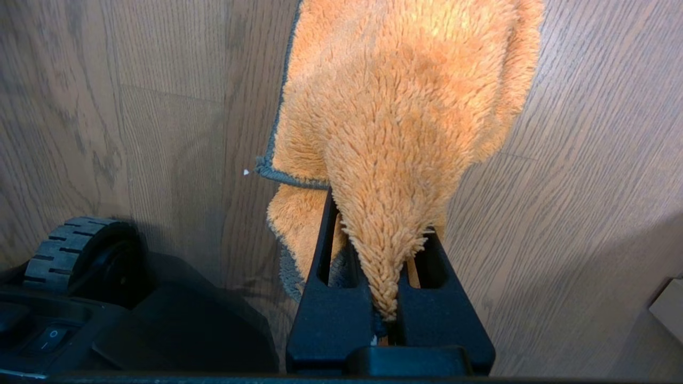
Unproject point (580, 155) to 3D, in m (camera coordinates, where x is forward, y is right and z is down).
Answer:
(0.382, 0.267, -0.043)

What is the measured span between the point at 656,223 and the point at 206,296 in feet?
1.992

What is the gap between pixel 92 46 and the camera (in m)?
0.384

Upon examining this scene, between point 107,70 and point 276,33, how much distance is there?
0.211m

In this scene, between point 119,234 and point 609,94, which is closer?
point 609,94

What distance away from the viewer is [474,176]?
40.3cm

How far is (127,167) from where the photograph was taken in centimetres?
44.5

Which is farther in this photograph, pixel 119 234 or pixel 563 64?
pixel 119 234

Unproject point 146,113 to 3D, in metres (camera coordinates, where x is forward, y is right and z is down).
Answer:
(0.412, -0.240, -0.096)

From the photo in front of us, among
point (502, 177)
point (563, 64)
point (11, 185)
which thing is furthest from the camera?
point (11, 185)

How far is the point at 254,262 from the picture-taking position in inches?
19.18

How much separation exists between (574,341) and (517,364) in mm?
88

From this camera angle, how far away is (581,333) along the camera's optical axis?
48.4 centimetres

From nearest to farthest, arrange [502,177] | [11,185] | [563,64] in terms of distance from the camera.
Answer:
[563,64] → [502,177] → [11,185]

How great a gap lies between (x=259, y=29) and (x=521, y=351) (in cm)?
56.4

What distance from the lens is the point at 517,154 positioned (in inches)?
15.23

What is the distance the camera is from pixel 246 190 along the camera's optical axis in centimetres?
44.1

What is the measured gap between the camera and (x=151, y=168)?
442mm

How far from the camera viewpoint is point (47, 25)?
14.94 inches

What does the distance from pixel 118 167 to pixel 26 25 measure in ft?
0.586

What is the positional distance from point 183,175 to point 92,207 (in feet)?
0.513

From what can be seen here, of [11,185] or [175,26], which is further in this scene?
[11,185]

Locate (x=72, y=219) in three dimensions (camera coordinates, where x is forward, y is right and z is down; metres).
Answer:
(0.411, -0.330, 0.032)
